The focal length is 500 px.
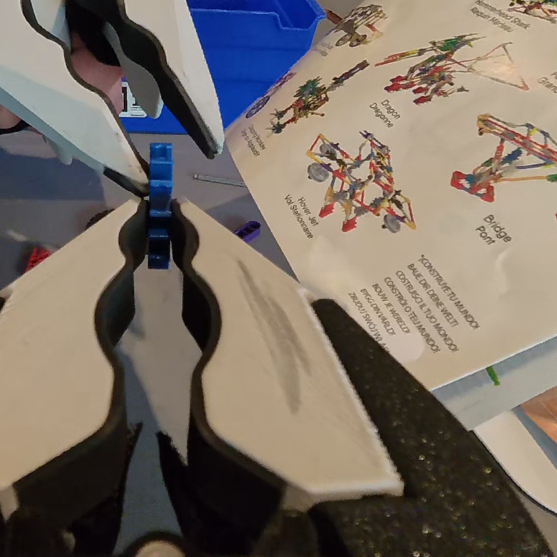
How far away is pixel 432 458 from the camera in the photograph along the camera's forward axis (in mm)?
75

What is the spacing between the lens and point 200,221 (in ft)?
0.388

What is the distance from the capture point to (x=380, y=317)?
0.153 meters

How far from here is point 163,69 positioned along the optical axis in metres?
0.139

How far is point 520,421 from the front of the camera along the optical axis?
0.900 ft
